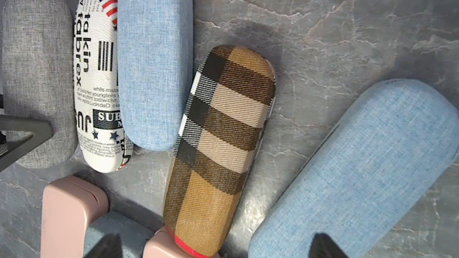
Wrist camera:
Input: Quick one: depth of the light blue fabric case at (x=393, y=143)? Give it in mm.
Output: Approximately 156 millimeters.
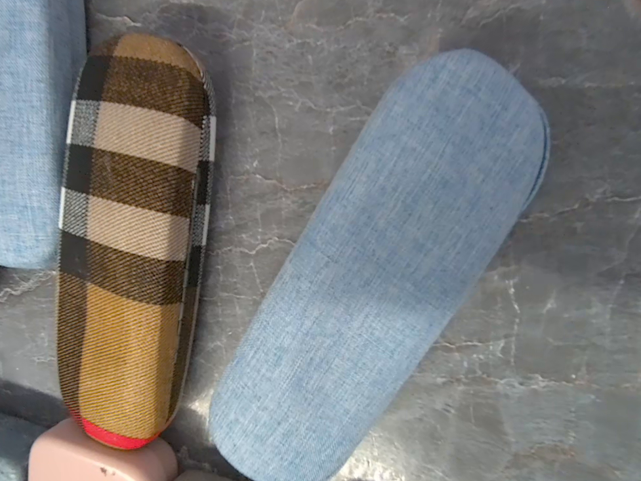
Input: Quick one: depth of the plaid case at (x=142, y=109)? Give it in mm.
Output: Approximately 158 millimeters.
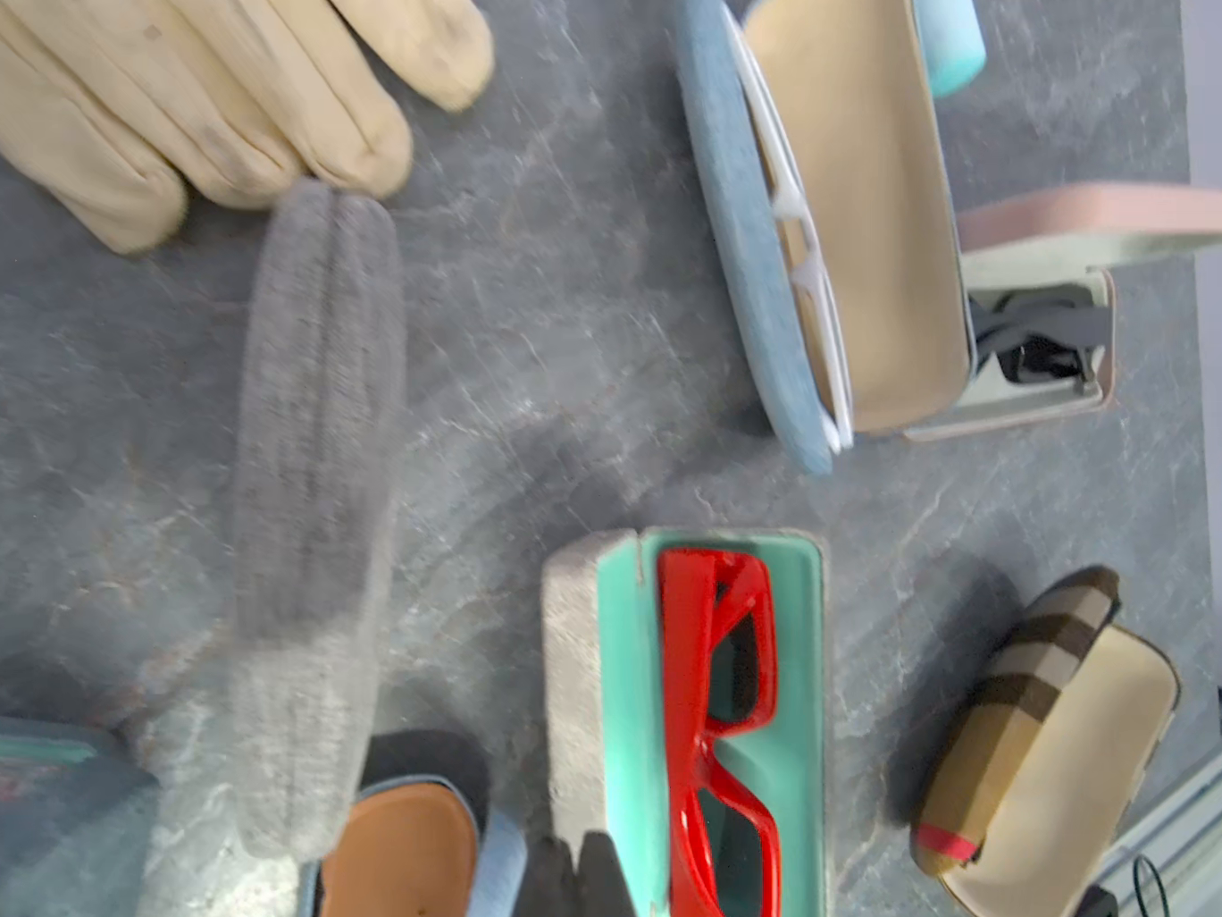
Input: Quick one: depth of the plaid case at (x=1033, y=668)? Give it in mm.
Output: Approximately 264 millimeters.
